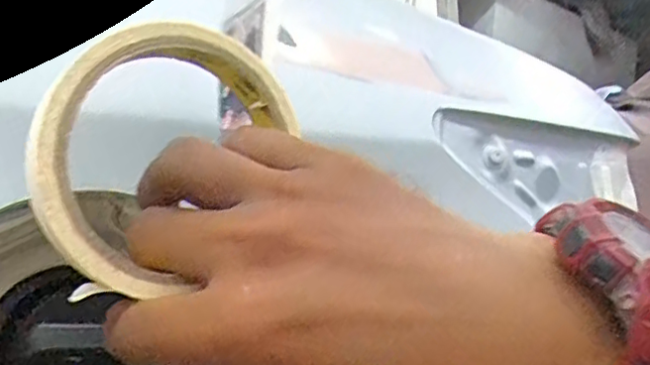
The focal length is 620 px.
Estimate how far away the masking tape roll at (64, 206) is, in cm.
20.8
